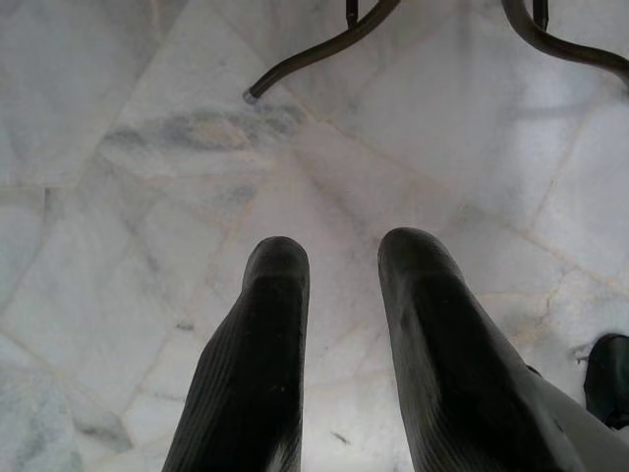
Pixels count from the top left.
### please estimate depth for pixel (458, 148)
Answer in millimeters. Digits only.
663

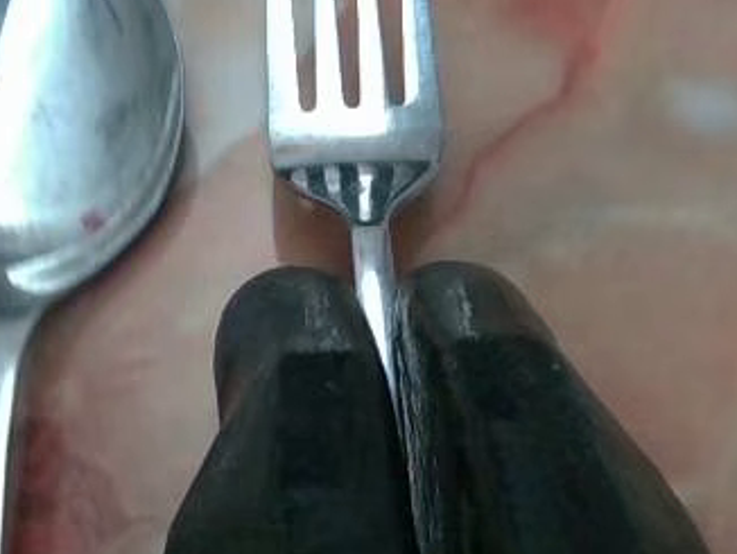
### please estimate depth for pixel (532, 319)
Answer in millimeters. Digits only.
96

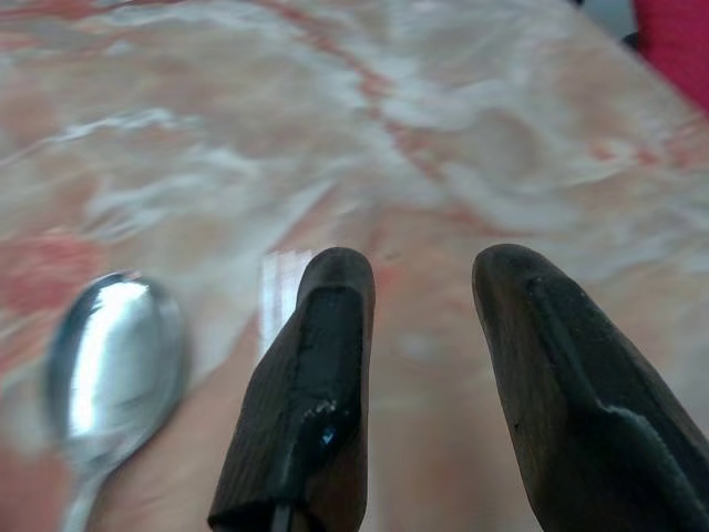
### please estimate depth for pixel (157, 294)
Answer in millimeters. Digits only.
152

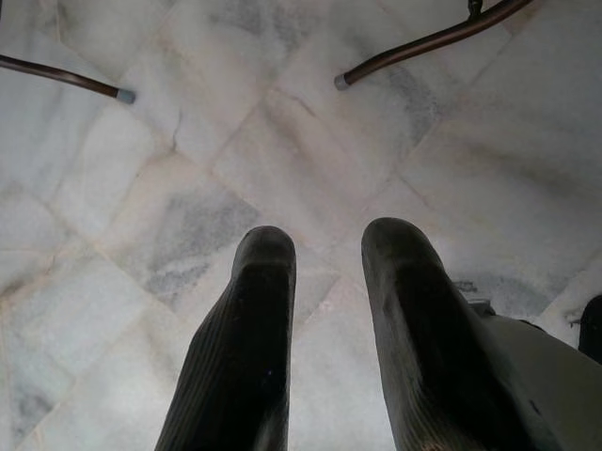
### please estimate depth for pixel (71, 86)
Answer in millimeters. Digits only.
823

